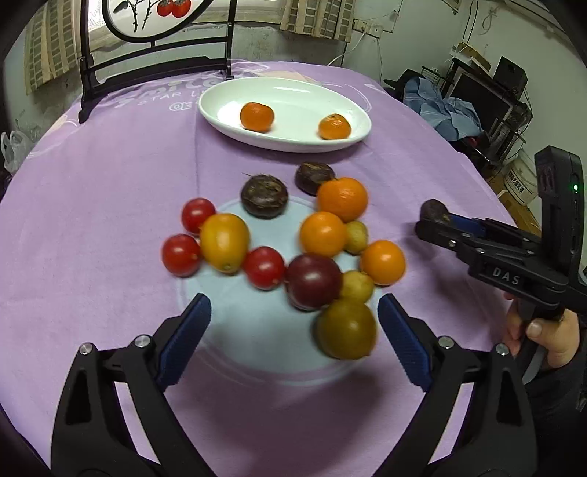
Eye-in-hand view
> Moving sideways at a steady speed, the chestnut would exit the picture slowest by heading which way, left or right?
left
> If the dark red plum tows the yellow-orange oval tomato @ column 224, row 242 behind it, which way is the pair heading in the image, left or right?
right
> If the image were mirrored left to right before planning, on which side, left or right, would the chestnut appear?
left
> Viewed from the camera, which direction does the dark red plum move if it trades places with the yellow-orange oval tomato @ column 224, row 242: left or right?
left
